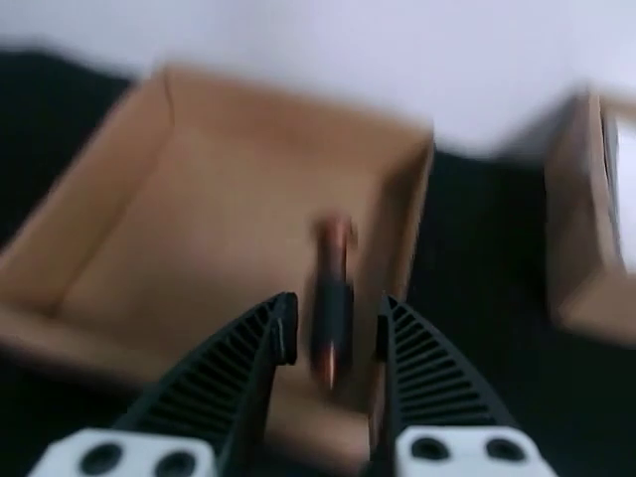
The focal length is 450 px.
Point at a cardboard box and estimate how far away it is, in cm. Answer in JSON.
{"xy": [200, 228], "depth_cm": 22.8}
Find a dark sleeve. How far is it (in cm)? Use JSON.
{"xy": [333, 284], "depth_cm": 20.3}
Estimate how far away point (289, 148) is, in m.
0.254
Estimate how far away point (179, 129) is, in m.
0.260
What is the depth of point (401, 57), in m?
0.238
